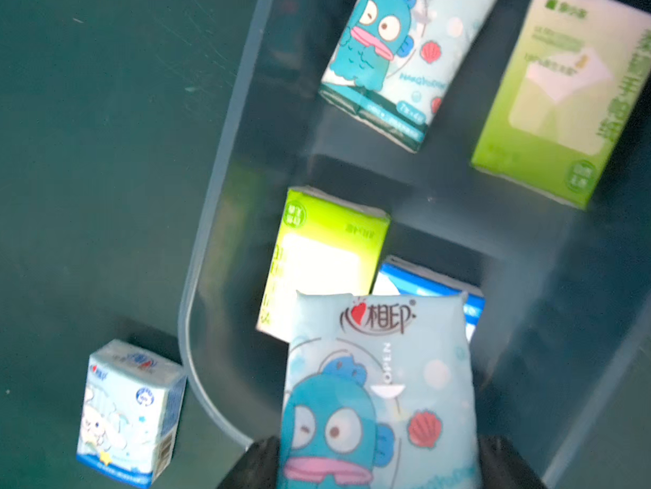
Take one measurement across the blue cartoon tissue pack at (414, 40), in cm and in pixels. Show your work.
Real size ≈ 5.1 cm
Opposite edges: (353, 9), (459, 64)
Size in the image = √((459 − 353)² + (64 − 9)²) = 119 px
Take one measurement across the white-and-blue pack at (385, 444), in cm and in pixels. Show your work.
Real size ≈ 4.8 cm
Opposite edges: (281, 444), (477, 444)
Size in the image = 477 − 281 = 196 px
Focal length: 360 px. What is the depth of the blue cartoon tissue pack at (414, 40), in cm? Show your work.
Distance = focal length × real size / size in the image = 360 × 5.1 / 119 = 15.4 cm
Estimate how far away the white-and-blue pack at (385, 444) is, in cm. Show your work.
Distance = focal length × real size / size in the image = 360 × 4.8 / 196 = 8.8 cm
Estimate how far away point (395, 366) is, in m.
0.094
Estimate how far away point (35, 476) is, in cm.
26.6
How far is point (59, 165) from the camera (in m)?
0.220
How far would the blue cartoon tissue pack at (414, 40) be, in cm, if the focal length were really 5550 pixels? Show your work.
Distance = focal length × real size / size in the image = 5550 × 5.1 / 119 = 237.9 cm
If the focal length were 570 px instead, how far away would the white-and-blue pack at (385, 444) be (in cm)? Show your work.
Distance = focal length × real size / size in the image = 570 × 4.8 / 196 = 14.0 cm
